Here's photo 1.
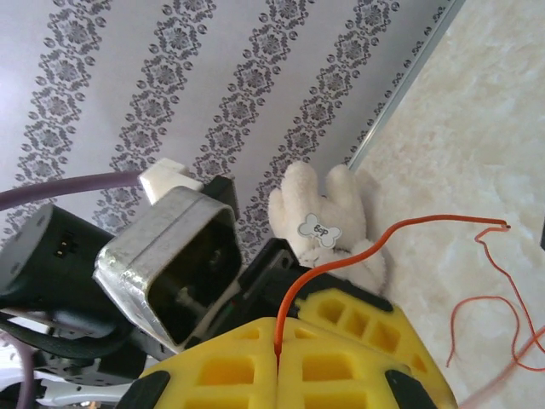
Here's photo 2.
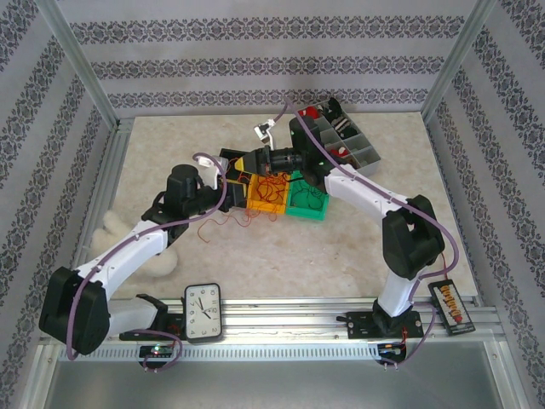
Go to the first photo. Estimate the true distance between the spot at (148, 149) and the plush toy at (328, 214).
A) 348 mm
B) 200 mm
A) 348 mm
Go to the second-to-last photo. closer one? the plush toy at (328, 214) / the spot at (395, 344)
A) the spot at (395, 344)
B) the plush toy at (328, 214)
A) the spot at (395, 344)
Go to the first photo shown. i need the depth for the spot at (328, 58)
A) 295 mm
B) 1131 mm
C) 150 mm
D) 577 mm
D) 577 mm
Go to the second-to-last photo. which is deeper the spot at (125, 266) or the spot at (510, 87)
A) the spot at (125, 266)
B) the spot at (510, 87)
B) the spot at (510, 87)
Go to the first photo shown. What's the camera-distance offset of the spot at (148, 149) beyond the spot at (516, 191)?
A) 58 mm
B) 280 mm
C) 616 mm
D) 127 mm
B) 280 mm
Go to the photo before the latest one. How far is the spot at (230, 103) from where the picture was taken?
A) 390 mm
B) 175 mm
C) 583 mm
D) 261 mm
C) 583 mm
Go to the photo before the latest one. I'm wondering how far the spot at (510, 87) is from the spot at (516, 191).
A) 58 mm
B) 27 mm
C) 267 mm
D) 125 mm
D) 125 mm
